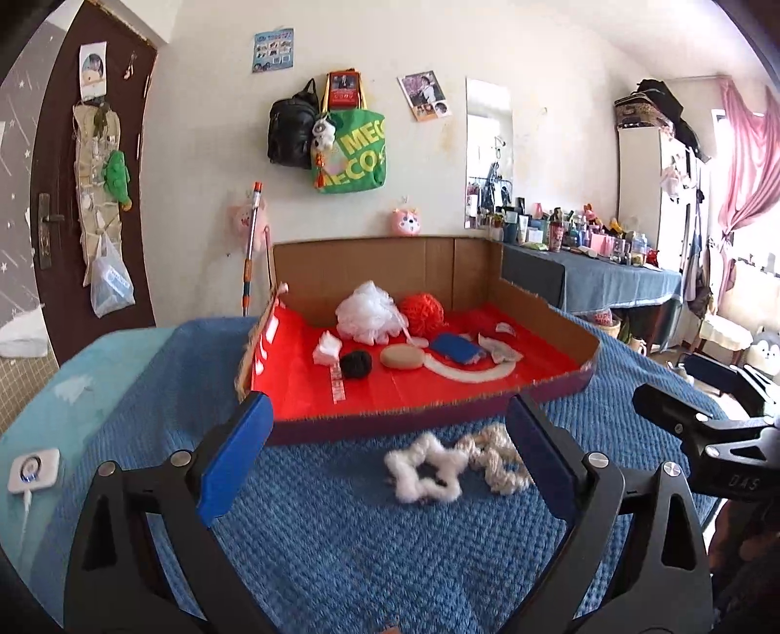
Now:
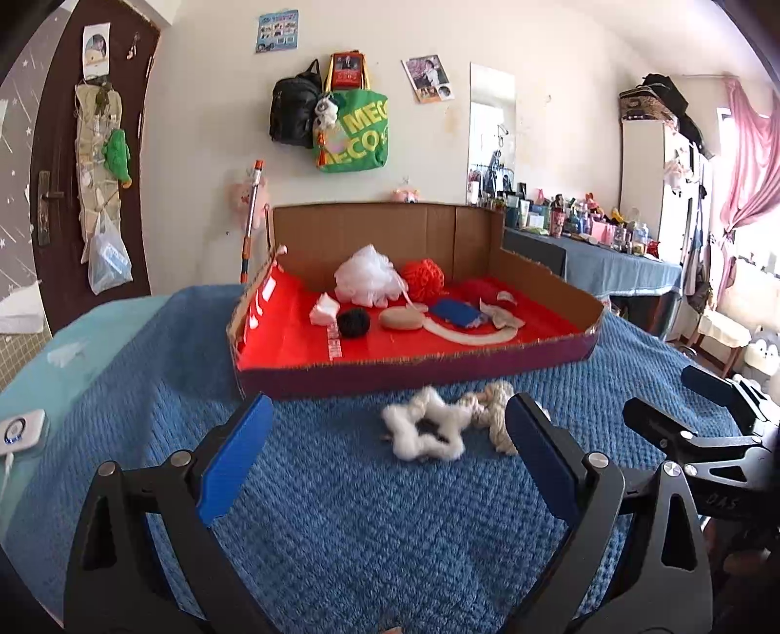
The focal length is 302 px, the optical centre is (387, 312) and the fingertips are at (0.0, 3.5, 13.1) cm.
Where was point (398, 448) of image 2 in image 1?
[400, 492]
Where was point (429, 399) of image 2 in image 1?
[428, 445]
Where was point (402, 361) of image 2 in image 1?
[403, 411]
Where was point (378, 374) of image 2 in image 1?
[380, 423]
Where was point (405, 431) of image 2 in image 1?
[406, 475]
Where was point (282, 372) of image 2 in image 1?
[289, 423]
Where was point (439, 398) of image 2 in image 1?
[438, 443]
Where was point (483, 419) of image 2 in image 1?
[480, 462]
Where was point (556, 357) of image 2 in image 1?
[553, 392]
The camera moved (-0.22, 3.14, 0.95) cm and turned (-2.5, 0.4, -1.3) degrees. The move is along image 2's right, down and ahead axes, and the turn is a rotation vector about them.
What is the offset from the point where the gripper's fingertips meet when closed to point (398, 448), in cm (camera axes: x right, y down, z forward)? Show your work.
Same point in image 1: (400, 492)
Lens distortion: too large to triangulate
Estimated depth ≈ 18.2 cm
Right of the camera ≈ 0.7 cm
Down from the camera ≈ 8.9 cm
Offset = (right, down, depth) − fingertips = (0.7, 8.9, 18.2) − (0.0, 3.5, 13.1) = (0.7, 5.4, 5.1) cm
Is that point where the fingertips would close? no
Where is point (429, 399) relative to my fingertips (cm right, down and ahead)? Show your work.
Same point in image 1: (428, 445)
Lens distortion: too large to triangulate
Estimated depth ≈ 21.8 cm
Right of the camera ≈ 3.1 cm
Down from the camera ≈ 6.6 cm
Offset = (right, down, depth) − fingertips = (3.1, 6.6, 21.8) − (0.0, 3.5, 13.1) = (3.1, 3.1, 8.7) cm
Is that point where the fingertips would close? no
